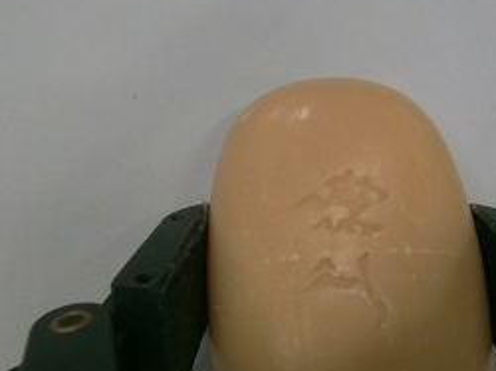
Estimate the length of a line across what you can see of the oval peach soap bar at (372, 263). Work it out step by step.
Actual size ≈ 5.2 cm
Endpoints: (209, 263), (481, 263)
Apparent size = 481 - 209 = 272 px
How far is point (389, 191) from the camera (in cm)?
7.9
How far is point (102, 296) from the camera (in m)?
0.104
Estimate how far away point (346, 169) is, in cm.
8.0
